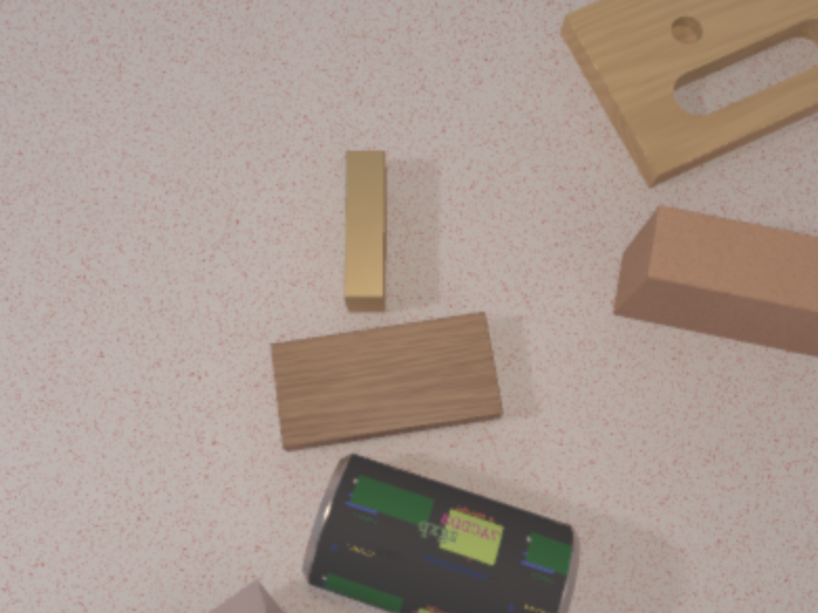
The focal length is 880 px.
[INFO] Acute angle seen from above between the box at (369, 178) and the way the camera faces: 1°
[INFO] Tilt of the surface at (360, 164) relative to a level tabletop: 0°
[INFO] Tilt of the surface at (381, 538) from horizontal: 2°
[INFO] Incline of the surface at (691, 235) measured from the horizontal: 0°
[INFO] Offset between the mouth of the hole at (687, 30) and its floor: 1 cm
